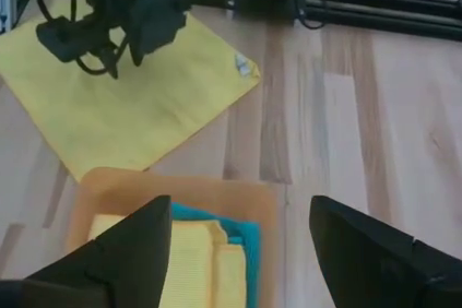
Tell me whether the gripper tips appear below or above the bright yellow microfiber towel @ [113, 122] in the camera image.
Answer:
Below.
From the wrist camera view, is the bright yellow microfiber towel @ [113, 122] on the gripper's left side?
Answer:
Yes.
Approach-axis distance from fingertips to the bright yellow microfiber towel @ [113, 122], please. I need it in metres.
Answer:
Around 0.328 m.
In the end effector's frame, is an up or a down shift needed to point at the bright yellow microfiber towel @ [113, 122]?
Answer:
Down.
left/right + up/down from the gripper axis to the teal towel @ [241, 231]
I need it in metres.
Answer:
Right 0.022 m and down 0.146 m.
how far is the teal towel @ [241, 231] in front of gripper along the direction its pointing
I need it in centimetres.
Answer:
Around 20.4 cm.
